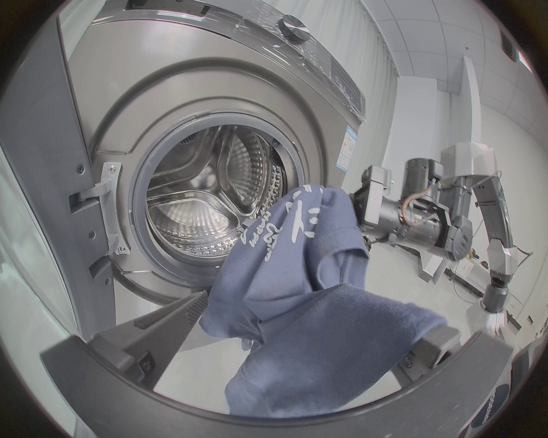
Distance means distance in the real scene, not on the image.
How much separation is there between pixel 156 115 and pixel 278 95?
18.2cm

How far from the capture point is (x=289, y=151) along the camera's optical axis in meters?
0.251

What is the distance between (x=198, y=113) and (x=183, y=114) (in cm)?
1.9

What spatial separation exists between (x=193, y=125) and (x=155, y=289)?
27.5 centimetres

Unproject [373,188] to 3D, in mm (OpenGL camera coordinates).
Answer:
(108, 33, -141)

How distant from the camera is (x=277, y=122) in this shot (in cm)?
22.1

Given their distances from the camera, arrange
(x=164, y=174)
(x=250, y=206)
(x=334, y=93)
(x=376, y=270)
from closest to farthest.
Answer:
(x=334, y=93), (x=164, y=174), (x=250, y=206), (x=376, y=270)

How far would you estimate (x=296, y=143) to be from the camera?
262 mm

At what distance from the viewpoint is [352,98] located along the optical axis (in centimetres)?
26.5

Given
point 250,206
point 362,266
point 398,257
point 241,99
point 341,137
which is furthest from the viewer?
point 398,257

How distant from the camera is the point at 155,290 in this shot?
20.7 centimetres

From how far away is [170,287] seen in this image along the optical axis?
224mm

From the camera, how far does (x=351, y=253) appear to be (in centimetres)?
14.5

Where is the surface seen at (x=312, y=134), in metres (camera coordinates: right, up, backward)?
(0.078, 0.168, -0.268)

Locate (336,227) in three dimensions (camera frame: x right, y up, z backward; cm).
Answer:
(6.3, -0.9, -14.3)

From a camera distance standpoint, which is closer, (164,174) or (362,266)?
(362,266)

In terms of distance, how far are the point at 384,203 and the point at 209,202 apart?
1.663ft

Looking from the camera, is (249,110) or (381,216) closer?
(381,216)

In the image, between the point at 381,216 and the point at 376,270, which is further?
the point at 376,270

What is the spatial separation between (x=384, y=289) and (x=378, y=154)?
1811 millimetres

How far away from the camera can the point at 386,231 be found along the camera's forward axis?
156 mm

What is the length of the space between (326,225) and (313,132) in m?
0.216

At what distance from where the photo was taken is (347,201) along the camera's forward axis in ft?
0.520
